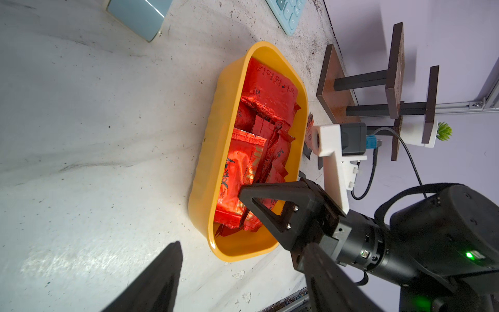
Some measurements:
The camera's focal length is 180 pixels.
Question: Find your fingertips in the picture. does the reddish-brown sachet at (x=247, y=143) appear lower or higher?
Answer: higher

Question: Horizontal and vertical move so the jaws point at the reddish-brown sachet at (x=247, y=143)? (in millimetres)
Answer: right by 2 mm; up by 6 mm

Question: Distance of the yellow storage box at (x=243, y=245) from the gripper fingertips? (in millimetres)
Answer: roughly 146 mm

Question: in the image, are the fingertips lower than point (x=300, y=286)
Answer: no

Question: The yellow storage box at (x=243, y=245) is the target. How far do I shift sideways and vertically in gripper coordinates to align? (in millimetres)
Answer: left by 3 mm; down by 114 mm

